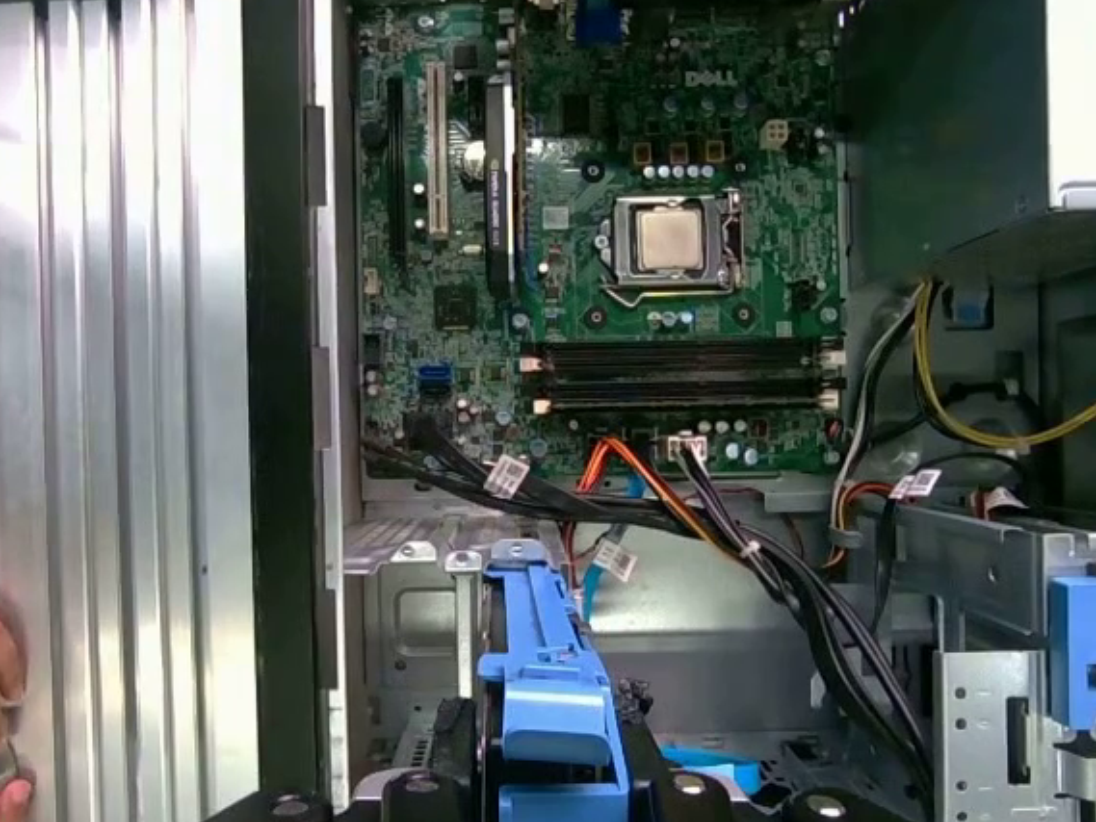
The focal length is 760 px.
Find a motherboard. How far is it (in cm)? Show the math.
Pixel: (600, 214)
Endpoints: (361, 239), (836, 239)
Size in pixels = 836 − 361 = 475 px
Physical size ≈ 24.2 cm
Distance = focal length × physical size ÷ size in pixels = 760 × 24.2 ÷ 475 = 38.7 cm
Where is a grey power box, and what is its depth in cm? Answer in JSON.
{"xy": [981, 60], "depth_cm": 27.9}
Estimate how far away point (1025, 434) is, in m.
0.391
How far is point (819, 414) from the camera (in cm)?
38.7
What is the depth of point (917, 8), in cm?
32.2
